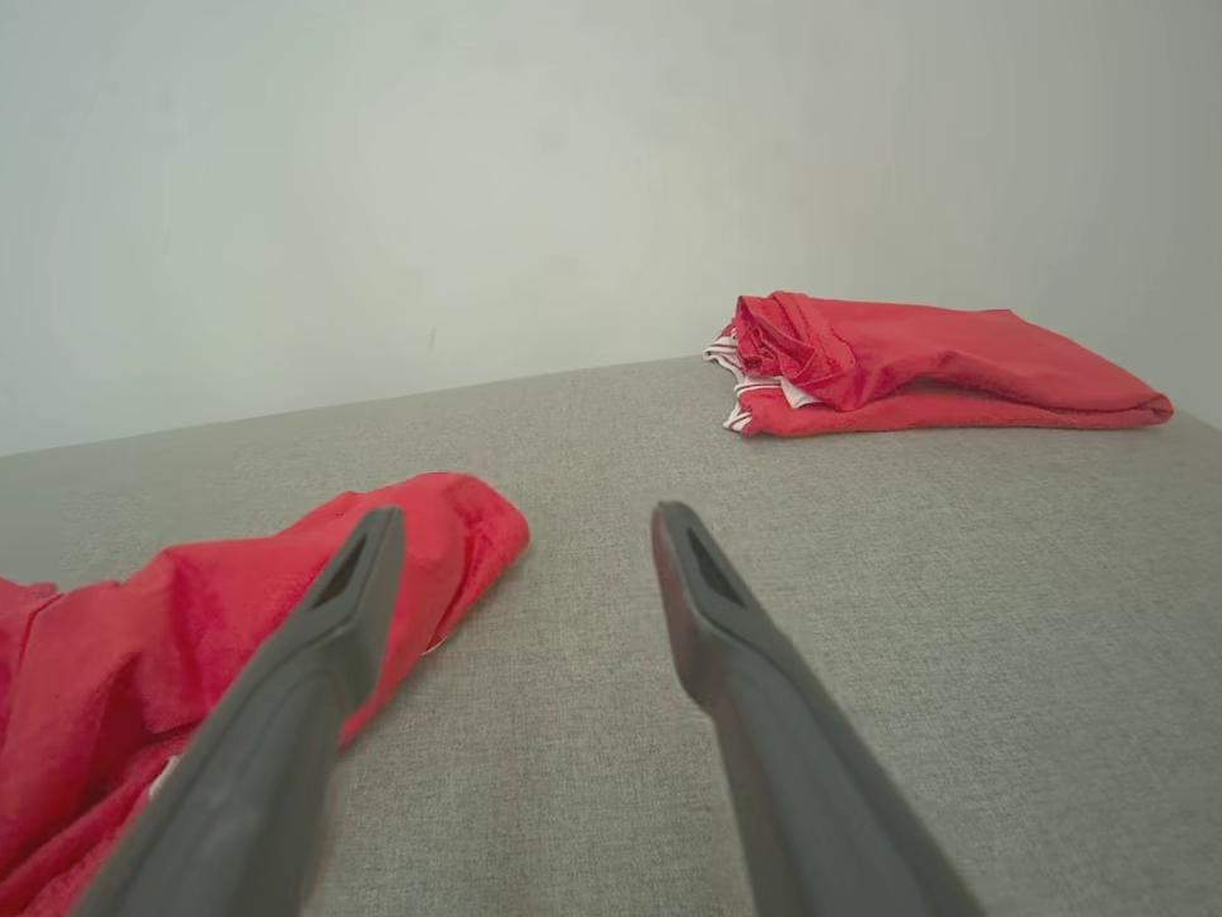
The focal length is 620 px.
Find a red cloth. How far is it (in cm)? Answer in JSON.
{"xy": [908, 367], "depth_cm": 32.1}
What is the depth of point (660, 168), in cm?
55.8
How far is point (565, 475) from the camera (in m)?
0.327
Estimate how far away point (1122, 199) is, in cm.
55.7
